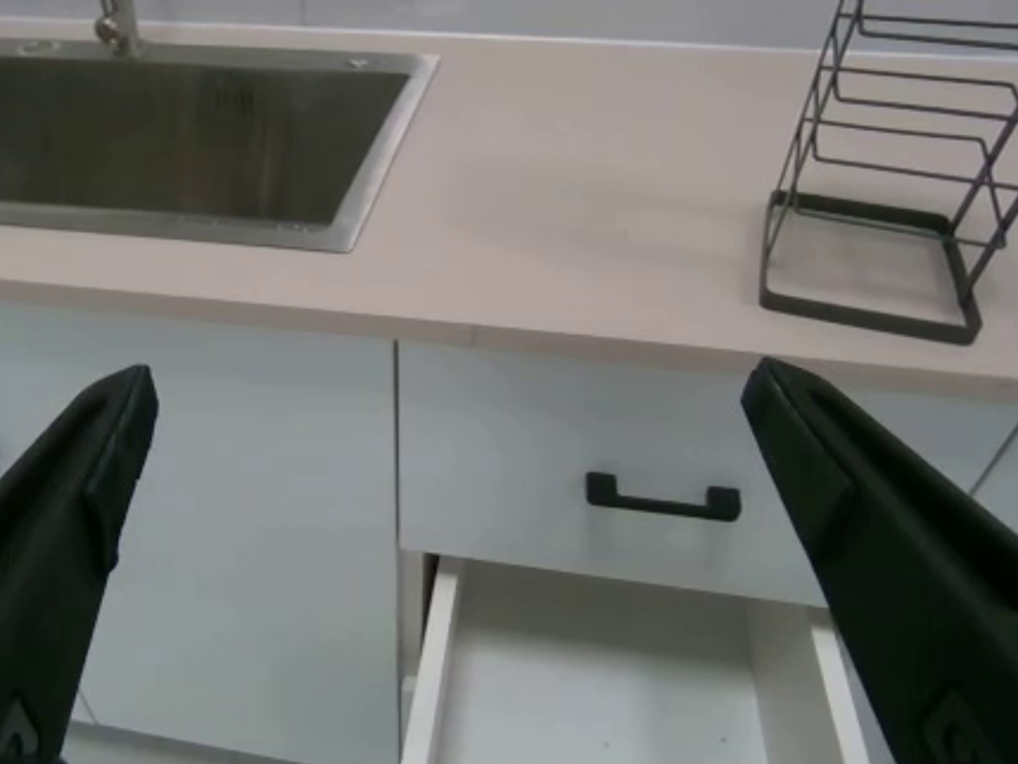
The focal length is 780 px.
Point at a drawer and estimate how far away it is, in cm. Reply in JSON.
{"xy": [622, 698], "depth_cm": 72.7}
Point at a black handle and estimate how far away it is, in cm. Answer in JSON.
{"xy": [722, 499], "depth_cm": 52.6}
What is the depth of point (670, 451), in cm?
51.7
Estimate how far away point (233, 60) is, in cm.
84.3
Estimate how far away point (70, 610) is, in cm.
9.7
